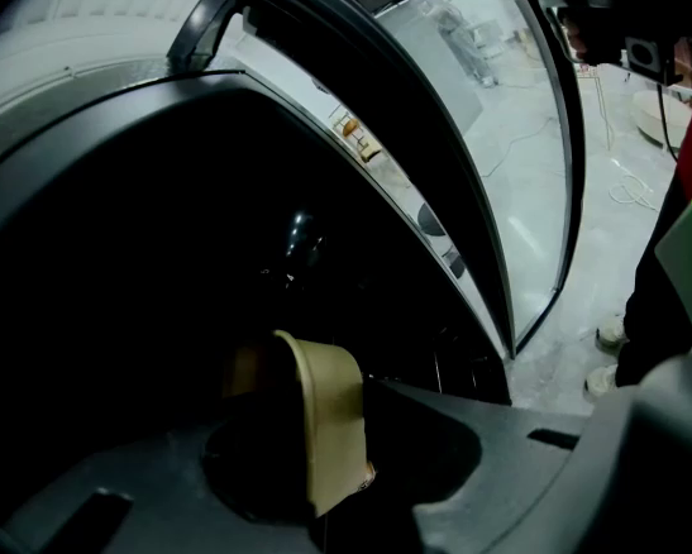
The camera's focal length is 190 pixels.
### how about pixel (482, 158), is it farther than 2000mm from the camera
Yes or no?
no

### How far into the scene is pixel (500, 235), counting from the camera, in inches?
37.3in

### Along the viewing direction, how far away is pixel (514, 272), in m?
0.811m

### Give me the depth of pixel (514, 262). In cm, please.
83.7cm

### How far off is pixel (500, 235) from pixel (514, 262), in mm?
196mm

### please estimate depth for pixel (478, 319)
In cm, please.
34.9cm

